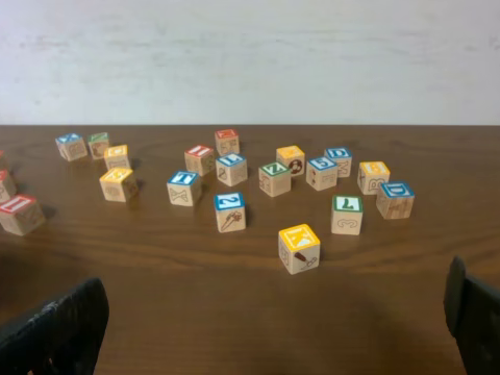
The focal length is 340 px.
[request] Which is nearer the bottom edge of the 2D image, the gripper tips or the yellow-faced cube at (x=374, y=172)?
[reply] the gripper tips
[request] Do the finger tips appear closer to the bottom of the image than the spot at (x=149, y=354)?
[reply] no
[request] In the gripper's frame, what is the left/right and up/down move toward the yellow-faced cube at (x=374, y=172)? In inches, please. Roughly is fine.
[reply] right 5 in / down 3 in
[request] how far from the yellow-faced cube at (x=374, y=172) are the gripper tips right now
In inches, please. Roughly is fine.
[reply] 14 in
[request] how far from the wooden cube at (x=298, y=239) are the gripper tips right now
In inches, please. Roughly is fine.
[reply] 9 in
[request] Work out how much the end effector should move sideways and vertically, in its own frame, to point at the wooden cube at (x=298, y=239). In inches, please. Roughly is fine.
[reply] right 1 in / down 4 in
